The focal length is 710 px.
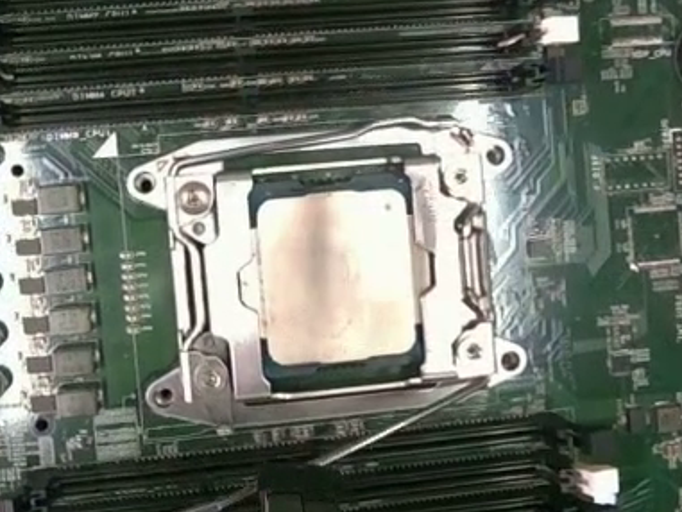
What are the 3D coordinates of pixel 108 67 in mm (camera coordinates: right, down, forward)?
(-60, -49, 176)

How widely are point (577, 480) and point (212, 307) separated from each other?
10.6 cm

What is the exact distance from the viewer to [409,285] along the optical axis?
0.623 feet

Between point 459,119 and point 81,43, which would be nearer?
point 81,43

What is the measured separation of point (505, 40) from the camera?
7.61 inches

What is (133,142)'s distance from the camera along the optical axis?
0.180m

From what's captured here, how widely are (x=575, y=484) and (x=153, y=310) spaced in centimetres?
12.0

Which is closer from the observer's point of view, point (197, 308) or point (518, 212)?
point (197, 308)

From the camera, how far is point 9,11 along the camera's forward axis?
0.554 ft

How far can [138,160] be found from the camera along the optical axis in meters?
0.181

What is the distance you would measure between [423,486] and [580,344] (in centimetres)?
5.9

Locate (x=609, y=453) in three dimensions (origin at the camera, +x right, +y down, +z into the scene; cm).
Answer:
(6.7, 5.0, 19.1)

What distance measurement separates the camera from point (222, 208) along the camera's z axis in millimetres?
180

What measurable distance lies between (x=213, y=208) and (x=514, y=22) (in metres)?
0.094

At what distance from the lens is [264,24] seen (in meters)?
0.183

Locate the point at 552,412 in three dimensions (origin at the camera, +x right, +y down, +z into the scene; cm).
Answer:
(5.8, 4.3, 20.8)

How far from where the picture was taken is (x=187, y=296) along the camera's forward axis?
18.1 centimetres

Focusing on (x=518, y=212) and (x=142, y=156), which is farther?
(x=518, y=212)

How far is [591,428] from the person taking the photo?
194mm

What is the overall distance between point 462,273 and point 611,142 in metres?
0.058

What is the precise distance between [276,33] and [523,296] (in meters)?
0.099
